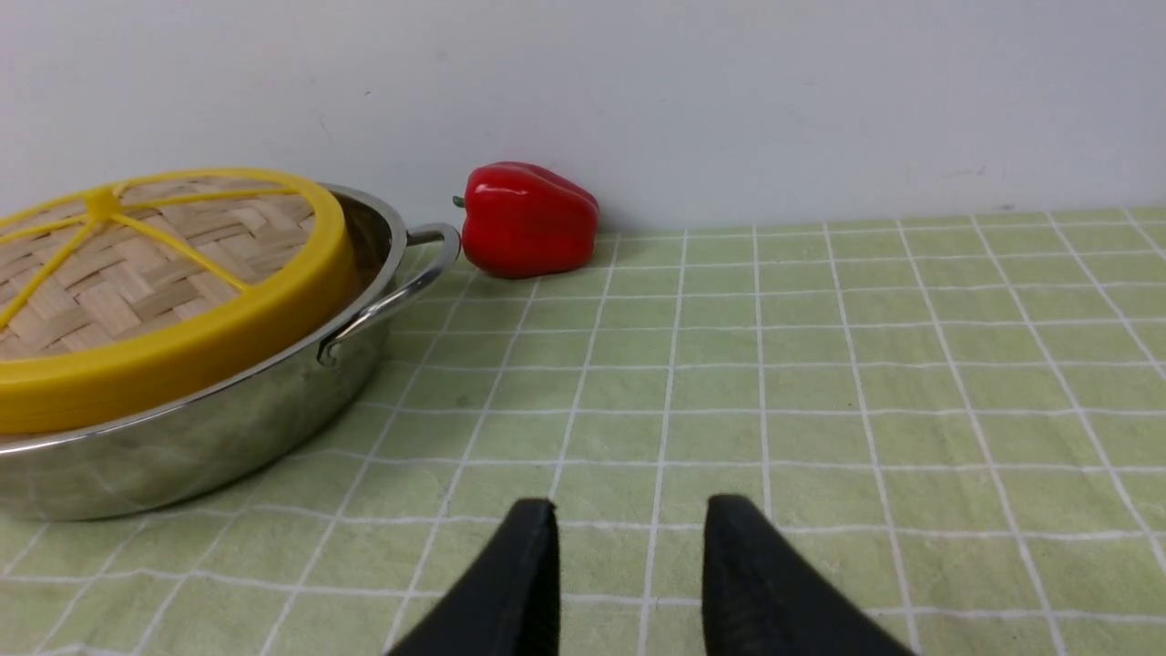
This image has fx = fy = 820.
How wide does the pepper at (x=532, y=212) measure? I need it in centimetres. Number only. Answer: 7.8
